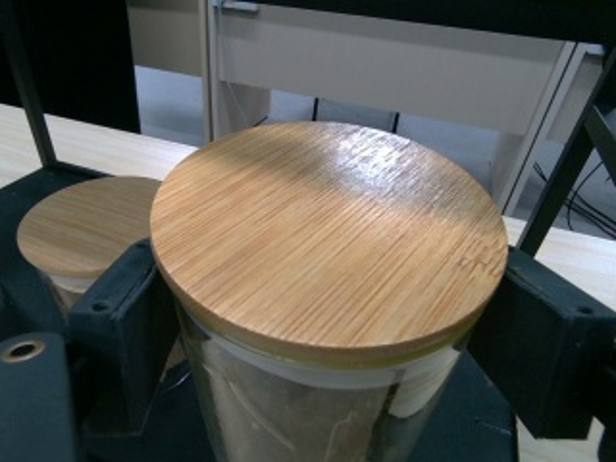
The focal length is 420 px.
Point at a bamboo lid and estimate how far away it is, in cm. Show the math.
Pixel: (328, 233)
Edges: (153, 214), (500, 272)
Size in the image = sqrt((500 - 153)^2 + (272 - 214)^2) = 352 px
Real size ≈ 5.3 cm
Depth = focal length * real size / size in the image = 420 * 5.3 / 352 = 6.3 cm
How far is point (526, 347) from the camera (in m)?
0.071
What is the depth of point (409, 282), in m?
0.058
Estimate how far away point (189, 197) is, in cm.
7.0
